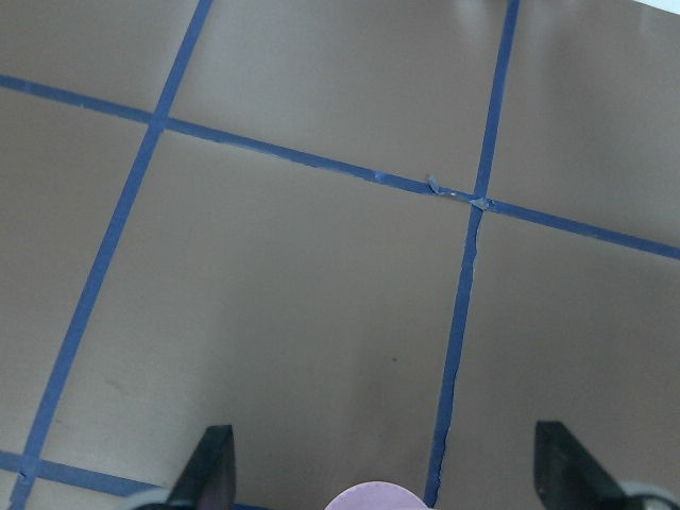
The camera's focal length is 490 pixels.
1. Which is the more faraway one, pixel (526, 86) or pixel (20, 134)?
Between pixel (20, 134) and pixel (526, 86), the one that lies farther from the camera is pixel (526, 86).
2. What's the camera depth reading for pixel (140, 360)?
The distance between the lens and pixel (140, 360) is 12.5 inches.
3. Guess how far pixel (471, 50) is from the lens.
From the viewpoint of this photo, pixel (471, 50) is 16.3 inches away.
4. I want to know how far pixel (658, 473) is from the camera.
In camera coordinates, pixel (658, 473) has a depth of 13.1 inches.
